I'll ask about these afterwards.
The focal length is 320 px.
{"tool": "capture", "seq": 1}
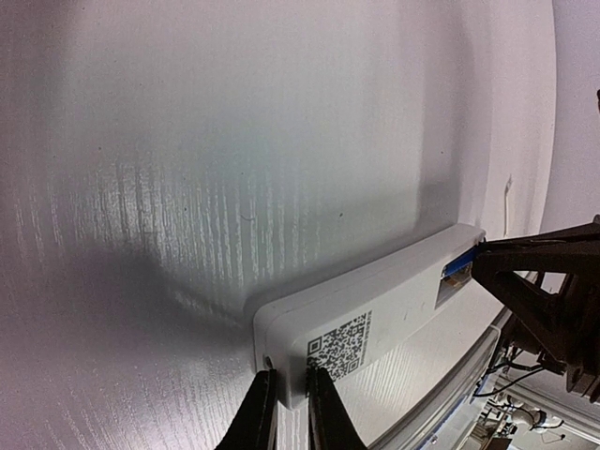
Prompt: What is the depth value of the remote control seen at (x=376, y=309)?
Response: 104 mm.

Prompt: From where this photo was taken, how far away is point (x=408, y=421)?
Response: 235 mm.

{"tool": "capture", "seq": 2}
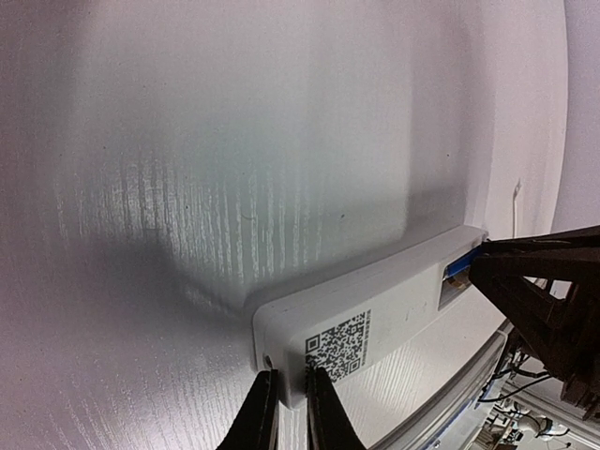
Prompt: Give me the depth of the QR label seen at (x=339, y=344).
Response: 95 mm.

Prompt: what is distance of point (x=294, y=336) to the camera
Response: 84 mm.

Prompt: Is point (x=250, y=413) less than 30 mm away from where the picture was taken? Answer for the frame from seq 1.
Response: No.

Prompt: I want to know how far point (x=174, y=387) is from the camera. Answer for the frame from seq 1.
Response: 84 mm.

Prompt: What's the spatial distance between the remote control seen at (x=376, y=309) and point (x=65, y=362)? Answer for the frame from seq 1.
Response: 97 mm.

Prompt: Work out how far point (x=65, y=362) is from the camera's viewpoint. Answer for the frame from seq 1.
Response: 62 mm.

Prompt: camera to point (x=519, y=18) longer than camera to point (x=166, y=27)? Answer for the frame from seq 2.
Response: Yes.

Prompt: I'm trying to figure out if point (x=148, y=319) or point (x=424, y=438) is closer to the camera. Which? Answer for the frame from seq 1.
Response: Point (x=148, y=319).

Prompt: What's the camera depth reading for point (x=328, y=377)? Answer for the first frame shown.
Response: 84 mm.

